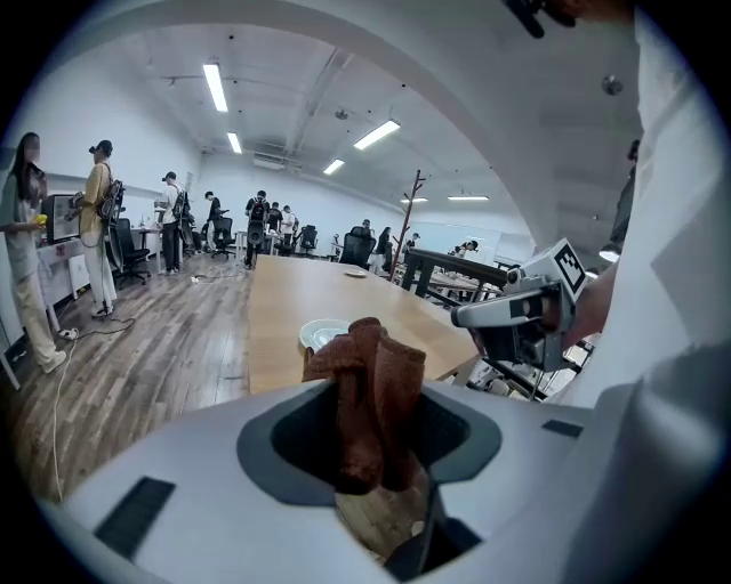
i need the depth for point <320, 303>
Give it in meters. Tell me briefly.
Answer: 0.52 m or so.
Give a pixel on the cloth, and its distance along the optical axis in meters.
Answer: <368, 400>, 0.10 m
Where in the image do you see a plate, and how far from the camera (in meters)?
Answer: <321, 334>, 0.36 m
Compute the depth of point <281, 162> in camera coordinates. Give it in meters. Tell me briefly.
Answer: The depth is 3.87 m.
